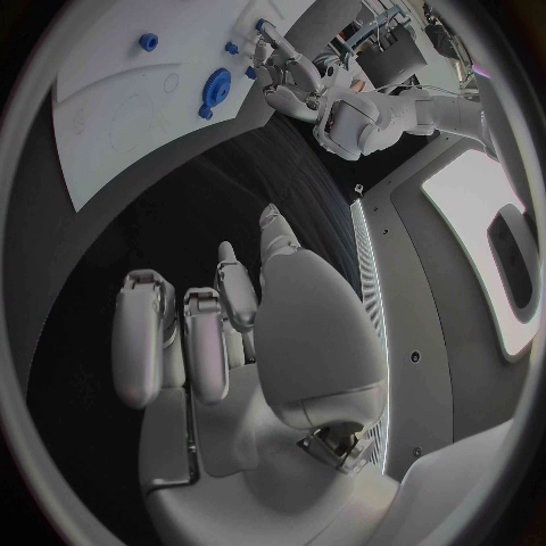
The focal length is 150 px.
Q1. Checking: how far is point (x=322, y=171) from my camera right now?
A1. 2.1 meters

Q2. Judging from the image, how far is point (x=374, y=193) from point (x=314, y=154)?
A2. 1.3 meters

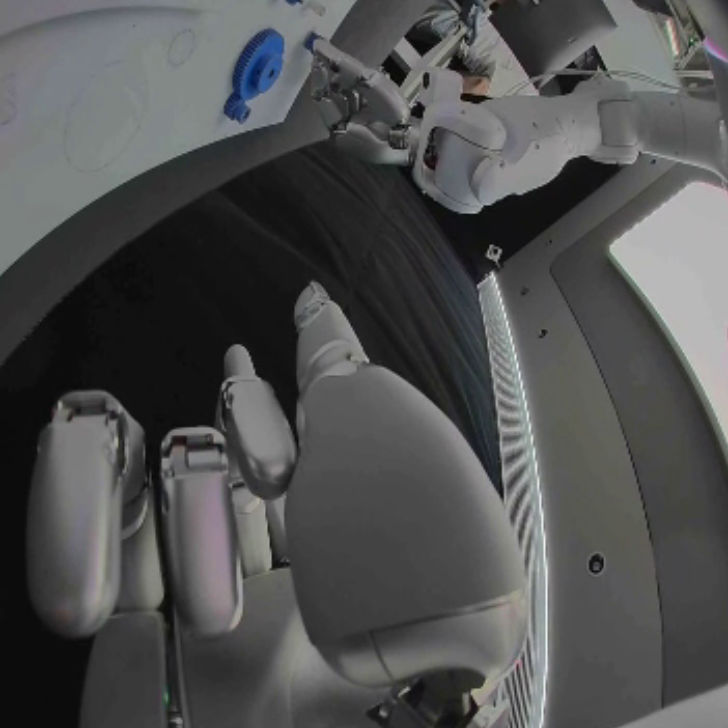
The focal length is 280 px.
Q3. Checking: how far is point (x=538, y=378) from my camera right now?
A3. 1.8 meters

Q4. Judging from the image, how far is point (x=546, y=422) from point (x=517, y=515)?
A4. 0.5 meters

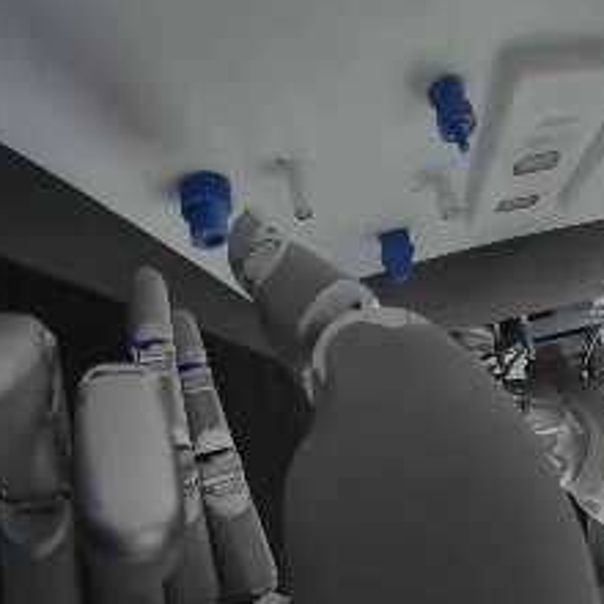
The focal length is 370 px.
Q5. Checking: how far is point (x=133, y=133) from my camera right now?
A5. 0.1 meters

Q6. Judging from the image, how far is point (x=135, y=259) from point (x=281, y=157)?
A6. 0.1 meters

